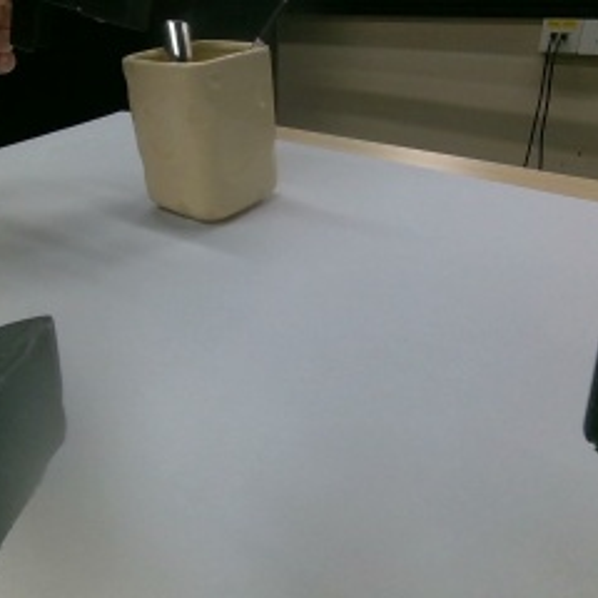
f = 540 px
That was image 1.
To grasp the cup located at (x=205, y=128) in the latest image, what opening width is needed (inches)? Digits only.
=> 3.8
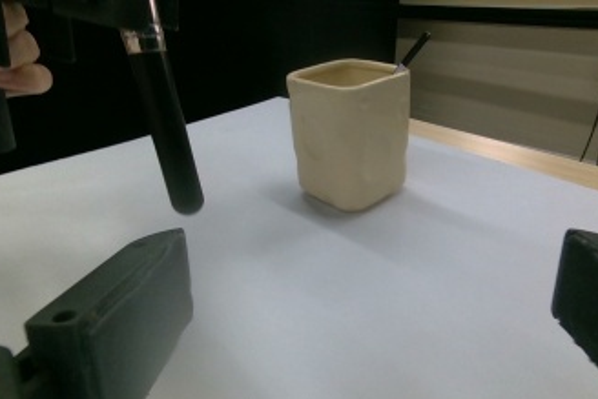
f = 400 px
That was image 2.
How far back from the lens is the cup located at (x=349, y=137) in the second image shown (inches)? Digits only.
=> 11.7
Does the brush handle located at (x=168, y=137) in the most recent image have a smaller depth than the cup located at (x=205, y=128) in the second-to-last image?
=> yes
